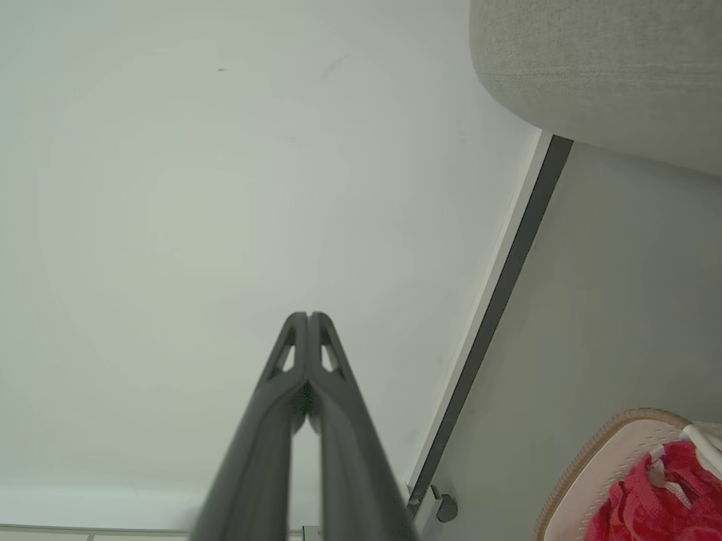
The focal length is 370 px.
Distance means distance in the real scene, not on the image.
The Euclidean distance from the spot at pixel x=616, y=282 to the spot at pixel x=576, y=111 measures 40.0 cm.
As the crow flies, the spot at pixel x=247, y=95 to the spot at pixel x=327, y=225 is 24.5 cm.
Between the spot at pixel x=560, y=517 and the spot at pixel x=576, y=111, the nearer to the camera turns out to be the spot at pixel x=576, y=111.
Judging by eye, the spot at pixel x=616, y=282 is 58.6 cm from the camera.
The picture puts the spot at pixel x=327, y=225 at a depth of 67.6 cm.
